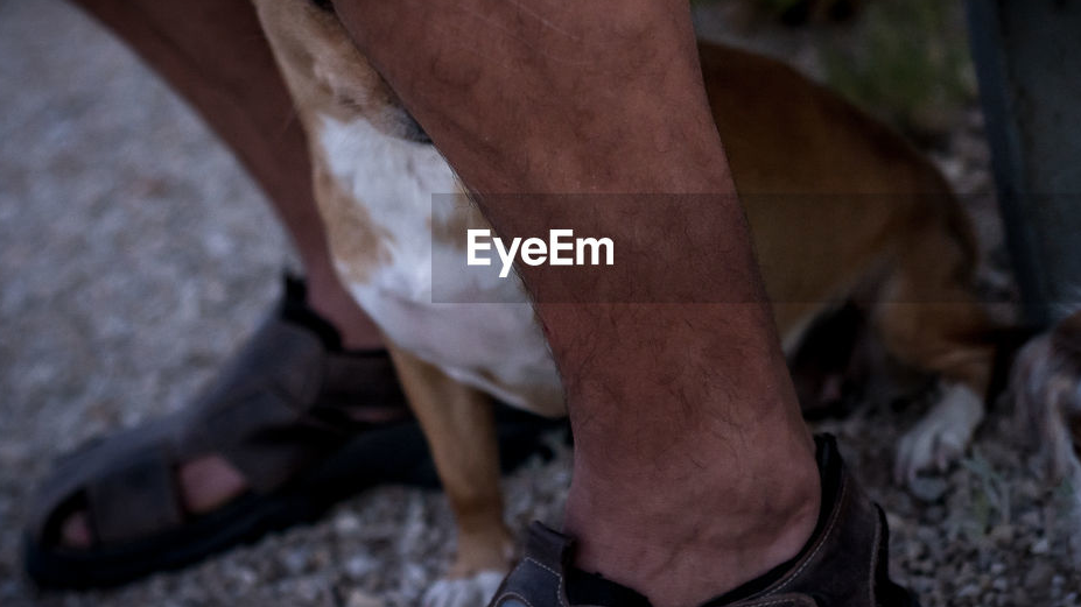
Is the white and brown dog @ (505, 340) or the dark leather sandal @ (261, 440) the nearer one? white and brown dog
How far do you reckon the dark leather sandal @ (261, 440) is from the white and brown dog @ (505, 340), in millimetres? 209
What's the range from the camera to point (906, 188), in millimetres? 819
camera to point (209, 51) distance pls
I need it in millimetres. 822
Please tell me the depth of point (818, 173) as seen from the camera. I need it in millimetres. 765
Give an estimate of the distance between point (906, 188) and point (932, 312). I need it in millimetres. 64
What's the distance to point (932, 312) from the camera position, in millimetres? 820
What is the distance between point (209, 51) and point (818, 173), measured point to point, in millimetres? 313
